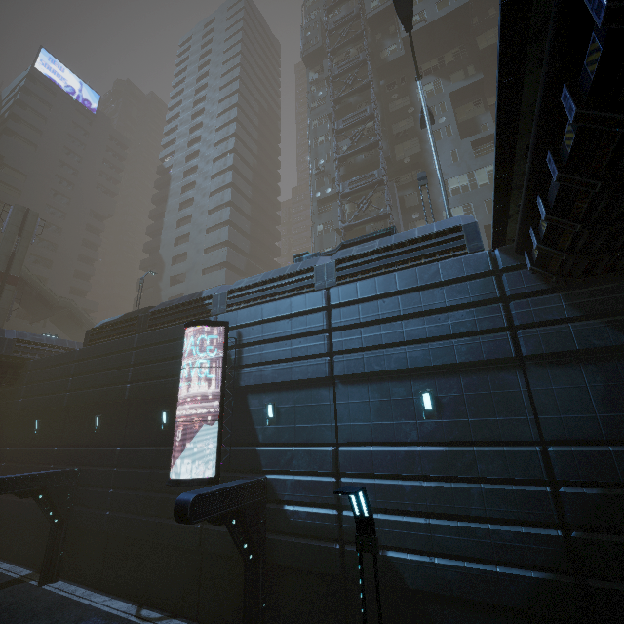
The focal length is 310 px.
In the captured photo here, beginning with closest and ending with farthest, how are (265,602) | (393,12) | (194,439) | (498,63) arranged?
(498,63)
(265,602)
(194,439)
(393,12)

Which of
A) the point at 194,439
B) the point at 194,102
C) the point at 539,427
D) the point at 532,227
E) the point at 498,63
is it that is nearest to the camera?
the point at 498,63

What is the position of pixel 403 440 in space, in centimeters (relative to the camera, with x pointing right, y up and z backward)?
(292, -411, -1000)

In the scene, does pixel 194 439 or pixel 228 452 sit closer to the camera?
pixel 228 452

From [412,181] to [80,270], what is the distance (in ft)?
176

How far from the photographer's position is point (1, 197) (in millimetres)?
44469

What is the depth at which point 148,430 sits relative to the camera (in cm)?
1550

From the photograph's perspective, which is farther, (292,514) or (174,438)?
(174,438)

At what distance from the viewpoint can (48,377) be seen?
21.1m

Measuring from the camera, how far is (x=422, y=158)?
2905 cm

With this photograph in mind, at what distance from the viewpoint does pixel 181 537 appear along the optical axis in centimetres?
1255

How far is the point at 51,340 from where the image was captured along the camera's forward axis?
24938 mm

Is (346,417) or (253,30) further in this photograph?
(253,30)

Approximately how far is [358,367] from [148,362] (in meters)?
11.9

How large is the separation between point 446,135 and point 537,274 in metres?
25.0

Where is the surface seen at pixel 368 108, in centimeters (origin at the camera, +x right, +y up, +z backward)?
(549, 1989, -3053)

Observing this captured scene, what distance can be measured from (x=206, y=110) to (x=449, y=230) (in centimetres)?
5358

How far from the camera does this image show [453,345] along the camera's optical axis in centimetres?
991

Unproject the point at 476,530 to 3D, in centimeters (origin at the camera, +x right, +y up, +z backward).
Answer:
(439, -584, -833)

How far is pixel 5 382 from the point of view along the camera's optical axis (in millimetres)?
22438

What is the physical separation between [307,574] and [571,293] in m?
11.9

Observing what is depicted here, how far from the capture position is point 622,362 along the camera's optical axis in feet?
26.6

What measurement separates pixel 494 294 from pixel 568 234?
10.6ft
